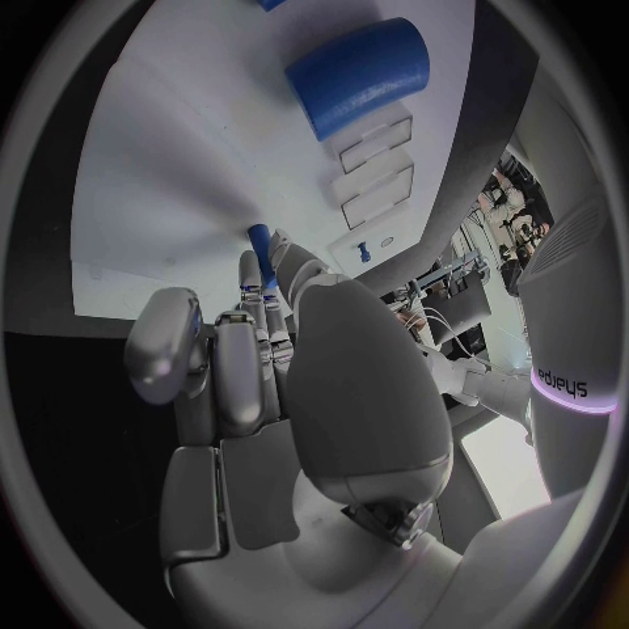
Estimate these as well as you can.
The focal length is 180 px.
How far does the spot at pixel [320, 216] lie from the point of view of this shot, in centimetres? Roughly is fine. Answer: Somewhere near 16 centimetres.
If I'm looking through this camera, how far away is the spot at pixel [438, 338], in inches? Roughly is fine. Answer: Estimated at 47 inches.
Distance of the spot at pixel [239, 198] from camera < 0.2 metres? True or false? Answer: true
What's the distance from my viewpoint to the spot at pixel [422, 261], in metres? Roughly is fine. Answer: It's 0.46 metres away.
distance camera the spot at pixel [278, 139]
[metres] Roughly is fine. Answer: It's roughly 0.08 metres from the lens.
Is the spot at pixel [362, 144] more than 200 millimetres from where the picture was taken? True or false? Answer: false
